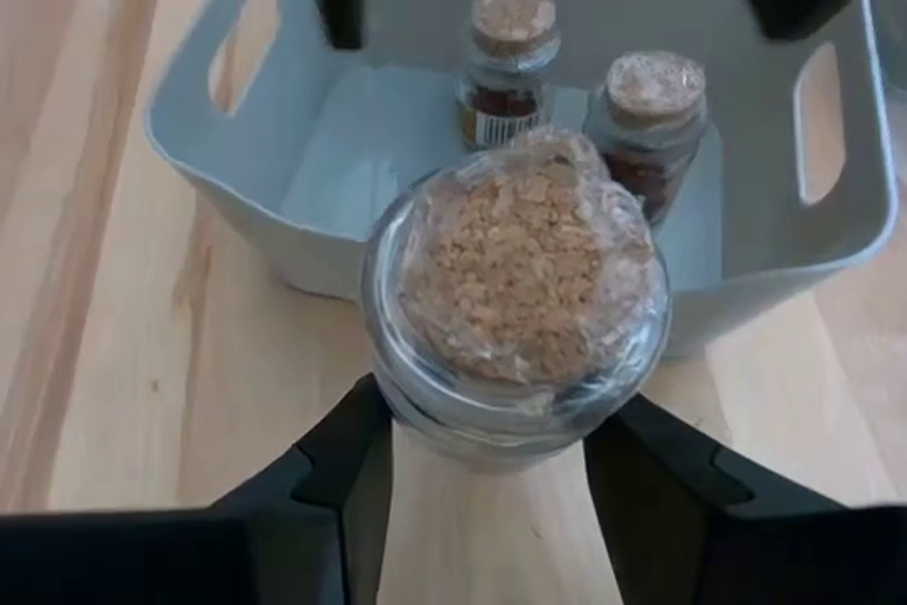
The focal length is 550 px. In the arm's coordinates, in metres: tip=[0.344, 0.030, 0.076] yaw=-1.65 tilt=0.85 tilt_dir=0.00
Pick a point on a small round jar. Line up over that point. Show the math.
Small round jar: at (647, 120)
Spot straight below the gripper: (493, 397)
Error right in the picture ≈ 0.052 m
Error up in the picture ≈ 0.094 m
Picture right, in the arm's axes = (cos(yaw), sin(yaw)) = (cos(-1.65), sin(-1.65)) = (-0.079, -0.997)
Picture up, in the arm's axes = (-sin(yaw), cos(yaw)) = (0.997, -0.079)
Move = error right * picture right + error up * picture up = 0.052 * (-0.079, -0.997) + 0.094 * (0.997, -0.079) = (0.090, -0.059) m
New position = tip + move = (0.344, 0.030) + (0.090, -0.059) = (0.434, -0.029) m
Length of the move = sqrt(0.090^2 + (-0.059)^2) = 0.108 m
Lined up already (within 0.02 m)? 0.108 >= 0.02, so no
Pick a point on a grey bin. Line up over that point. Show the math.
Grey bin: at (338, 128)
Spot straight below the gripper: (493, 397)
Error right in the picture ≈ -0.064 m
Error up in the picture ≈ 0.153 m
Picture right, in the arm's axes = (cos(yaw), sin(yaw)) = (cos(-1.65), sin(-1.65)) = (-0.079, -0.997)
Picture up, in the arm's axes = (-sin(yaw), cos(yaw)) = (0.997, -0.079)
Move = error right * picture right + error up * picture up = -0.064 * (-0.079, -0.997) + 0.153 * (0.997, -0.079) = (0.158, 0.052) m
New position = tip + move = (0.344, 0.030) + (0.158, 0.052) = (0.502, 0.082) m
Length of the move = sqrt(0.158^2 + 0.052^2) = 0.166 m
Lined up already (within 0.02 m)? 0.166 >= 0.02, so no
